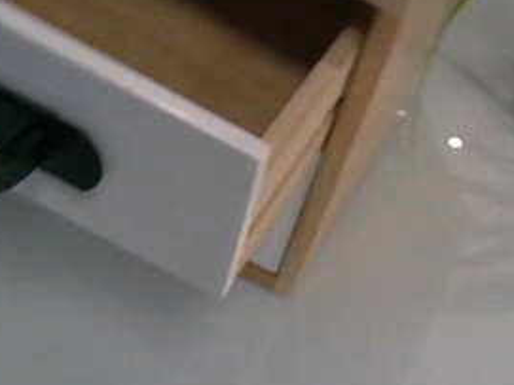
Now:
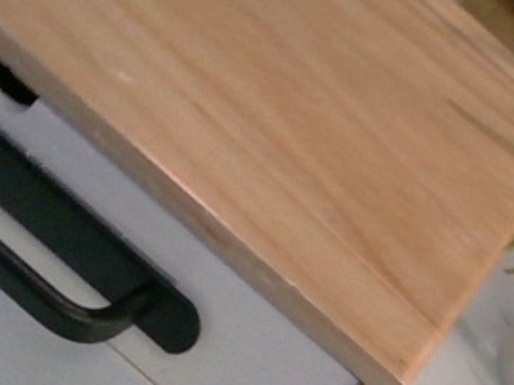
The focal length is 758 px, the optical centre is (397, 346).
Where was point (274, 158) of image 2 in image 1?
out of view
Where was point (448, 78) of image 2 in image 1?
out of view
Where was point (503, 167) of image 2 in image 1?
out of view
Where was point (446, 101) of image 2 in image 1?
out of view
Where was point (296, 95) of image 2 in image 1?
out of view
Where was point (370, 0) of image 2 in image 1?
out of view
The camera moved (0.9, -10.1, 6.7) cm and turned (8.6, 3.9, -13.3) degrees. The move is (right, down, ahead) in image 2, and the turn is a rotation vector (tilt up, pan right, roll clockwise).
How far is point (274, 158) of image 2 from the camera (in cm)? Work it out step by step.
In image 1: out of view, so can't triangulate
Estimated depth ≈ 26.6 cm
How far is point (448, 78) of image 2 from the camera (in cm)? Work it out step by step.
In image 1: out of view, so can't triangulate
Estimated depth ≈ 37.2 cm
